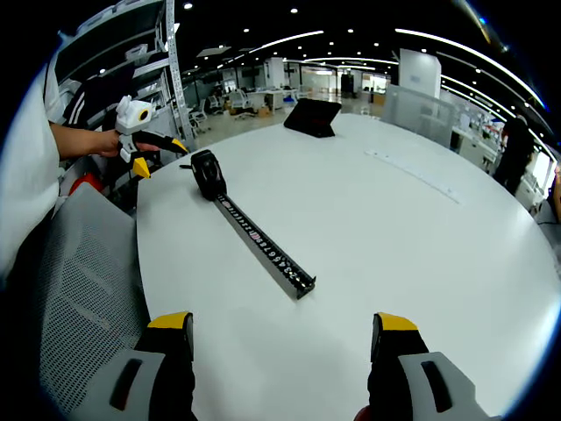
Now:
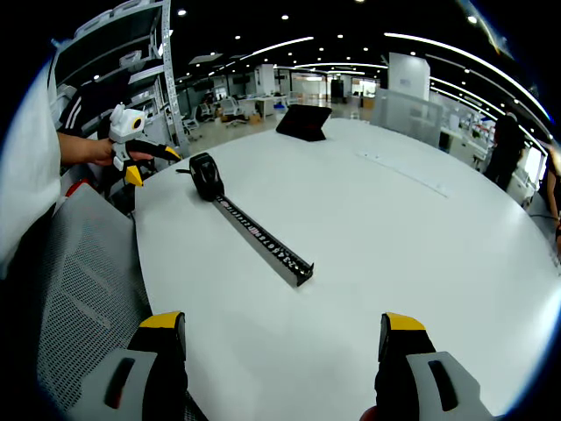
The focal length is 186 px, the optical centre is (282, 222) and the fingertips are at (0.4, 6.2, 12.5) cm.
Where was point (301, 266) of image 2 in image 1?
[302, 278]
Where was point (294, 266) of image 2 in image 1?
[296, 277]
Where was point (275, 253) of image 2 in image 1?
[276, 263]
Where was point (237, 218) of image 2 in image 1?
[238, 221]
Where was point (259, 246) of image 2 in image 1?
[260, 253]
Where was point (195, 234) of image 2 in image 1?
[195, 236]
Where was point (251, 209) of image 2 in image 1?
[253, 210]
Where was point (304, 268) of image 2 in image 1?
[306, 281]
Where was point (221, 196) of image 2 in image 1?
[223, 195]
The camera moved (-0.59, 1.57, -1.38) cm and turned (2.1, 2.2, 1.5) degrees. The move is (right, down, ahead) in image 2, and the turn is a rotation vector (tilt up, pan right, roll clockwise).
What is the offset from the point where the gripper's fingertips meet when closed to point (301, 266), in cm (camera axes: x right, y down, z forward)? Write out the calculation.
In image 1: (302, 278)
Lens distortion: small
Without the rotation = (302, 278) rotated by (-2.1, -2.2, -1.5) degrees = (297, 285)
Shift in y = 285 - 266 = 19 px
Pixels from centre = 285 - 222 = 63 px
Depth = (focal length · move down - pixels from centre · move ahead) / shift = (186 · 1.57 - 63 · (-1.38)) / 19 = (292.02 - (-86.94)) / 19 = 378.96 / 19 = 19.9 cm
Right of the camera = (x - centre x) · depth / focal length = (301 - 282) · 19.9 / 186 = 2.0 cm
Down from the camera = (y - centre y) · depth / focal length = (266 - 222) · 19.9 / 186 = 4.7 cm
Offset = (right, down, depth) - fingertips = (2.0, 4.7, 19.9) - (0.4, 6.2, 12.5) = (1.6, -1.5, 7.4) cm
Between the fingers? no
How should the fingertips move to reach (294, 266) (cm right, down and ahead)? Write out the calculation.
In image 1: (296, 277)
Lens distortion: too large to triangulate
Estimated depth ≈ 20.4 cm
Right of the camera = (x - centre x) · depth / focal length = (294 - 282) · 20.4 / 186 = 1.3 cm
Down from the camera = (y - centre y) · depth / focal length = (266 - 222) · 20.4 / 186 = 4.8 cm
Offset = (right, down, depth) - fingertips = (1.3, 4.8, 20.4) - (0.4, 6.2, 12.5) = (0.9, -1.4, 7.9) cm
Between the fingers? no
